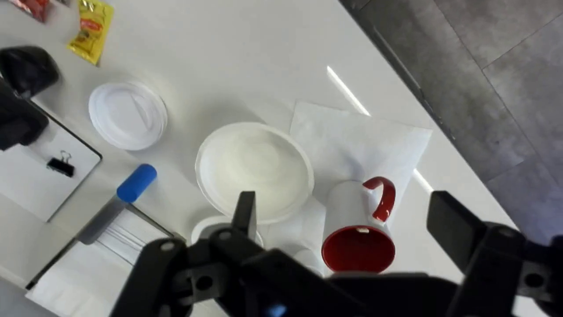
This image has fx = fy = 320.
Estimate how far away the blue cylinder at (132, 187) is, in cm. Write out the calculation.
True span ≈ 6.8 cm
Opposite edges: (121, 200), (152, 166)
Span in the image = √((152 − 121)² + (200 − 166)²) = 46 px
Depth = focal length × true span ÷ span in the image = 320 × 6.8 ÷ 46 = 47.3 cm
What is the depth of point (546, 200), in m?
1.42
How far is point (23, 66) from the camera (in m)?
0.39
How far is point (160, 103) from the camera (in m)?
0.42
